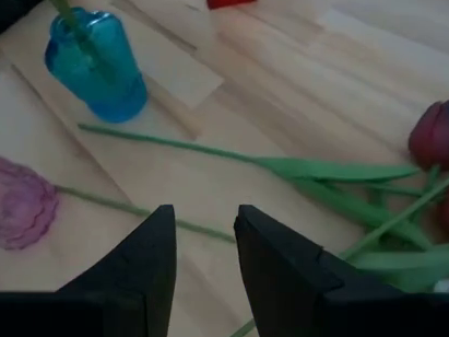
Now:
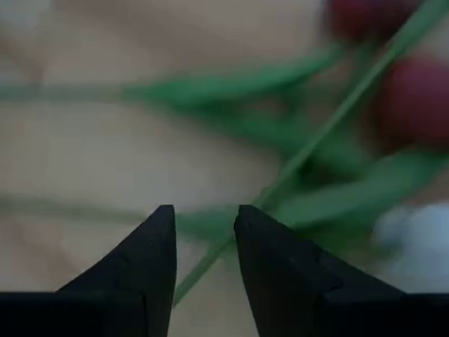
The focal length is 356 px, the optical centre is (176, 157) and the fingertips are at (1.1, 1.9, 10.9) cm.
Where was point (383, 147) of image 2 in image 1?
[444, 237]
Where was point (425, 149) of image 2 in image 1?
out of view
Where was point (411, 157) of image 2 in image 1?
out of view
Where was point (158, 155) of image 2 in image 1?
[272, 207]
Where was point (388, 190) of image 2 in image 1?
[444, 265]
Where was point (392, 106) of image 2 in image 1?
out of view
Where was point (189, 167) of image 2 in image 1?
[294, 220]
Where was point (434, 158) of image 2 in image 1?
out of view
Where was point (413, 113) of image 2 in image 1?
out of view
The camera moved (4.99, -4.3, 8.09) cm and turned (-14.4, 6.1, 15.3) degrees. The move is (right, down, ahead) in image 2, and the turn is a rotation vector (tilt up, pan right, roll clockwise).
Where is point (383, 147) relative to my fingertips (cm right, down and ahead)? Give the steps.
In image 1: (444, 237)
Lens distortion: small
Without the rotation = (444, 237) rotated by (14.4, -6.1, -15.3) degrees = (388, 82)
Parallax in y = 82 − 147 = -65 px
Pixels from centre = 82 − 157 = -75 px
Depth = (focal length × move down − pixels from centre × move ahead) ÷ parallax = (356 × (-4.3) − (-75) × 8.09) ÷ (-65) = (-1530.8 − (-606.75)) ÷ (-65) = -924.05 ÷ (-65) = 14.2 cm
Right of the camera = (x − centre x) × depth ÷ focal length = (383 − 176) × 14.2 ÷ 356 = 8.3 cm
Down from the camera = (y − centre y) × depth ÷ focal length = (147 − 157) × 14.2 ÷ 356 = -0.4 cm
Offset = (right, down, depth) − fingertips = (8.3, -0.4, 14.2) − (1.1, 1.9, 10.9) = (7.2, -2.3, 3.3) cm
Would the fingertips close on that exact spot? no
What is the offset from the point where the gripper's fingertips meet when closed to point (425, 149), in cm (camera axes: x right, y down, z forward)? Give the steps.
In image 1: out of view, so can't triangulate
Estimated depth ≈ 13.9 cm
Right of the camera ≈ 9.9 cm
Down from the camera ≈ -0.3 cm
Offset = (right, down, depth) − fingertips = (9.9, -0.3, 13.9) − (1.1, 1.9, 10.9) = (8.8, -2.2, 3.0) cm
Would the fingertips close on that exact spot? no
